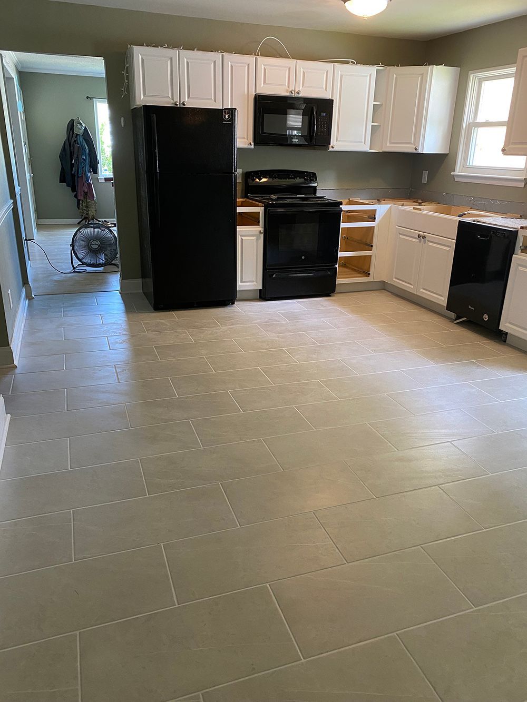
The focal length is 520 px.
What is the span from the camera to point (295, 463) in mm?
2402

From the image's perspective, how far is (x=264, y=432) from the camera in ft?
8.75

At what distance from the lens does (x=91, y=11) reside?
4379 mm

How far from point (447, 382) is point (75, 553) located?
2.39m

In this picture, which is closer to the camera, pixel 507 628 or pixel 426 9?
pixel 507 628

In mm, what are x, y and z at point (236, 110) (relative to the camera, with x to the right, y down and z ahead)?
(-226, -2005, 4359)

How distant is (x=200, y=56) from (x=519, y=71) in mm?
2517

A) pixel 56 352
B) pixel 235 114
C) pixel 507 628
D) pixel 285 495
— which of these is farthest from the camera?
pixel 235 114

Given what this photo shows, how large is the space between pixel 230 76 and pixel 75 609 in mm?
4340

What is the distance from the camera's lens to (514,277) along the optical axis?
12.4 feet

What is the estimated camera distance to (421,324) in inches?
175

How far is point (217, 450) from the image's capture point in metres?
2.49

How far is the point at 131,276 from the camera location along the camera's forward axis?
524cm

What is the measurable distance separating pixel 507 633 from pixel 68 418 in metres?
2.17

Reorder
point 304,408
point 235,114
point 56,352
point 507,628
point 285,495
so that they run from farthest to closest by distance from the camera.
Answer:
point 235,114 > point 56,352 > point 304,408 > point 285,495 > point 507,628

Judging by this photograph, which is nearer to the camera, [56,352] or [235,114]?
[56,352]

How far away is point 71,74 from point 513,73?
294 inches

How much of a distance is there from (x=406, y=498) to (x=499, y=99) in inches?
163

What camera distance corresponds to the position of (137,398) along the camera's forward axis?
2.98m

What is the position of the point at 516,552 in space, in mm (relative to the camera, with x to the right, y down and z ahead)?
(913, 727, 1883)

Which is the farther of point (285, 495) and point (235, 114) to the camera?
point (235, 114)

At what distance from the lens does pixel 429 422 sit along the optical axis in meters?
2.80

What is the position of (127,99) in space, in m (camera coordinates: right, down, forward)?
(-1.22, -2.27, 4.71)
